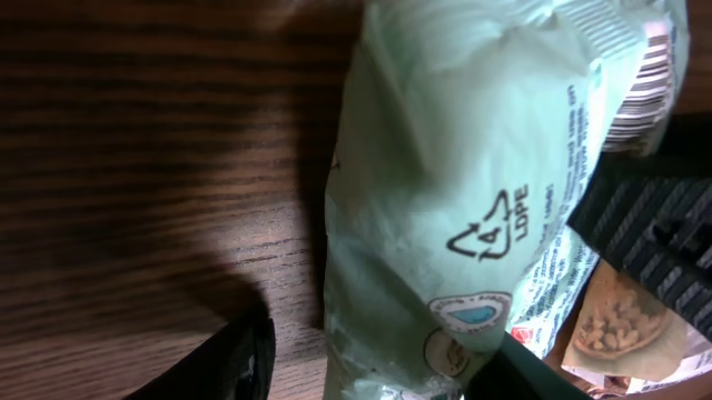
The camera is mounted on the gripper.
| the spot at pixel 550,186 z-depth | 0.063 metres |
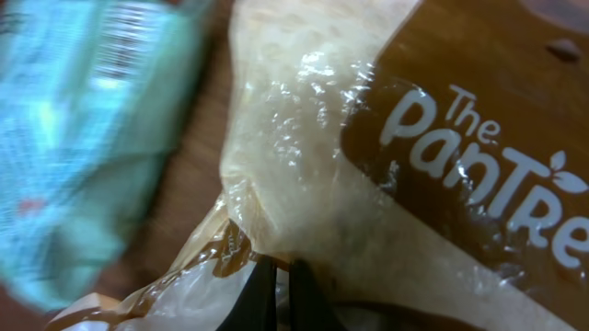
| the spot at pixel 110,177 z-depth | 0.097 metres |
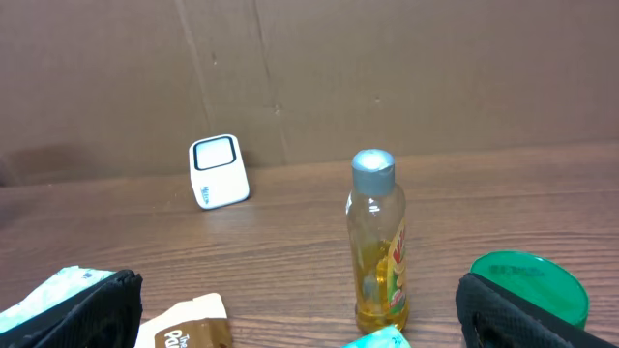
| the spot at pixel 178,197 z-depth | 0.597 metres |
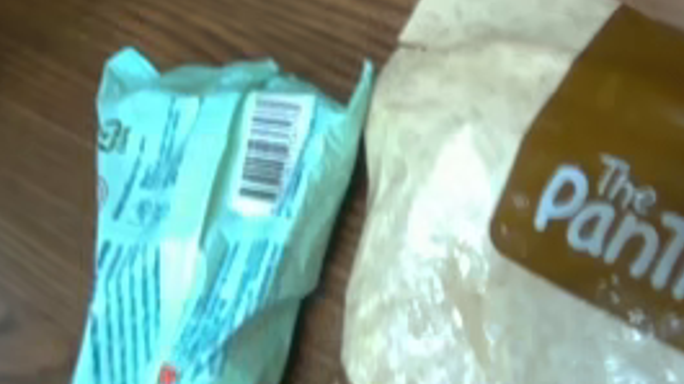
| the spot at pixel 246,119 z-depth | 0.200 metres |
